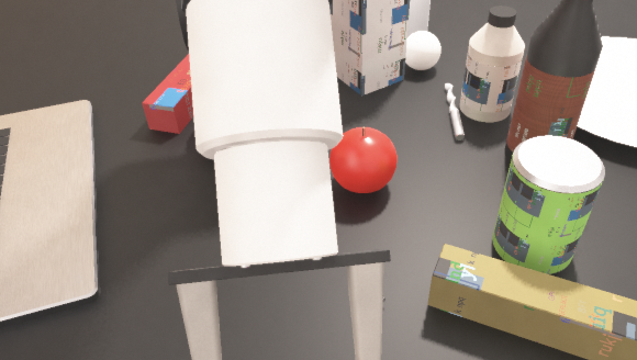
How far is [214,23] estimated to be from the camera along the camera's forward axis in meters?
0.26

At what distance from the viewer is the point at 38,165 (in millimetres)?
638

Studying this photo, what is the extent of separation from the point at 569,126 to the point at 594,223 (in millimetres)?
102

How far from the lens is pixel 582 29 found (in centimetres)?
51.2

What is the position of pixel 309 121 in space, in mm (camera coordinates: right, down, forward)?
(-4, -27, 252)

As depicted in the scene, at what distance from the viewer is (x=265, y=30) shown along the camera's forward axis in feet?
0.82

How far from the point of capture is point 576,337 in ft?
1.43

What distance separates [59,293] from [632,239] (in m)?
0.54

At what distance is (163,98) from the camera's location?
68.1 cm

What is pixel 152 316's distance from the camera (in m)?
0.49

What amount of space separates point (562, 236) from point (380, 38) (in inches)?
13.75

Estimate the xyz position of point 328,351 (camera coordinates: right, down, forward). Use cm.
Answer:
(0.9, 14.1, 46.0)

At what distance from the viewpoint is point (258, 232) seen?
250 millimetres

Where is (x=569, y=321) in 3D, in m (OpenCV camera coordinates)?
(0.193, 0.108, 0.426)

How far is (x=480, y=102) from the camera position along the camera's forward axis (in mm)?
675
